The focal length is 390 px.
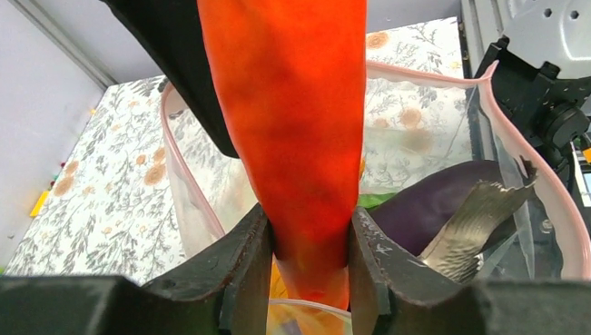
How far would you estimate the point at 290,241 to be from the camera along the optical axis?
12.7cm

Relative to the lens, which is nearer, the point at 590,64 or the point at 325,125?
the point at 325,125

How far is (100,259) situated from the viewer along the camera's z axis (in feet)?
1.882

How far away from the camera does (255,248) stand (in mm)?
99

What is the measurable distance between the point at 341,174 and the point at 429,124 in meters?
0.410

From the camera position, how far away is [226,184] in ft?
1.843

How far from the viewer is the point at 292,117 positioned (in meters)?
0.095

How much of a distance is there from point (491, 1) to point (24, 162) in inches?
32.44

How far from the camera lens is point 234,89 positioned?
9.6cm

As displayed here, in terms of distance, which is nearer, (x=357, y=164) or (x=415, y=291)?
(x=415, y=291)

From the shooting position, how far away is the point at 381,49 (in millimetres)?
596

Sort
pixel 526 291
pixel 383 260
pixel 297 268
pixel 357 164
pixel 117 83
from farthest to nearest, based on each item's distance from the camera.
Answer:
pixel 117 83, pixel 297 268, pixel 357 164, pixel 383 260, pixel 526 291

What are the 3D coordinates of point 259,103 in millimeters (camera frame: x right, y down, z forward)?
(-9, -15, 95)

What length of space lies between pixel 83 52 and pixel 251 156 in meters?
0.855

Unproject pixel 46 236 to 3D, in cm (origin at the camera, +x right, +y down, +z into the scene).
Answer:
(-40.2, 11.2, 65.0)

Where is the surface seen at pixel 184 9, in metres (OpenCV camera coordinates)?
(-0.039, -0.056, 0.139)

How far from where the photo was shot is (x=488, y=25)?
0.539 metres

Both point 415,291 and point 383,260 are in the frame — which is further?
point 383,260

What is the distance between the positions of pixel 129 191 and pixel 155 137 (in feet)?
0.349

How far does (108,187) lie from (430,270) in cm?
66.9

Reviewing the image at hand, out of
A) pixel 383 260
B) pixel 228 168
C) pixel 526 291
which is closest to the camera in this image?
pixel 526 291

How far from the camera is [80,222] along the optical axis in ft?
2.089

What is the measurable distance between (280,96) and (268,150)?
1.7cm
